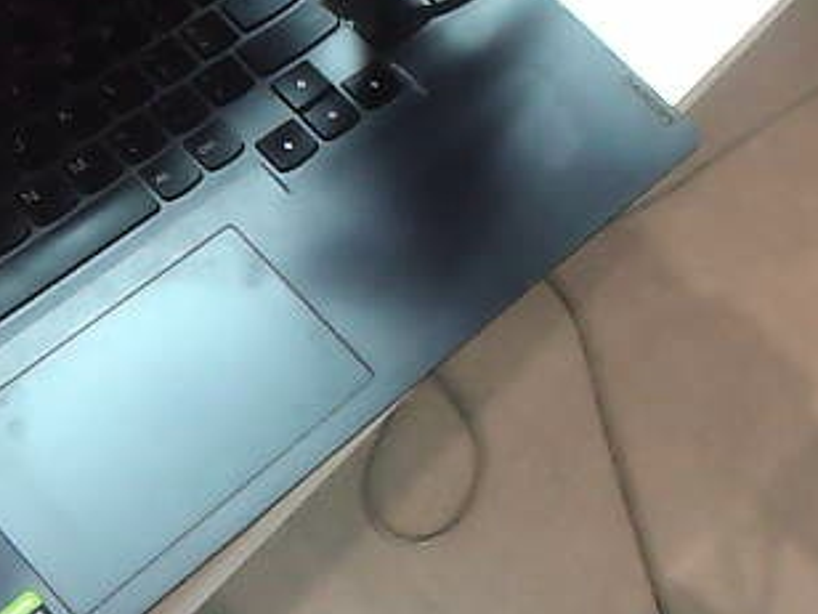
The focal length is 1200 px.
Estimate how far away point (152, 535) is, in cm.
37.8
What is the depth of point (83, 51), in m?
0.439
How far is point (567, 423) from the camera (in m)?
1.259
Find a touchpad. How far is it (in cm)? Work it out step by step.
Pixel: (126, 434)
Endpoints: (4, 532), (293, 295)
Size in pixels = √((293 − 4)² + (532 − 295)²) = 374 px
Physical size ≈ 11.9 cm
Depth = focal length × physical size ÷ size in pixels = 1200 × 11.9 ÷ 374 = 38.2 cm
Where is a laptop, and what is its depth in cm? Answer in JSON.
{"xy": [30, 235], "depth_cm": 41.1}
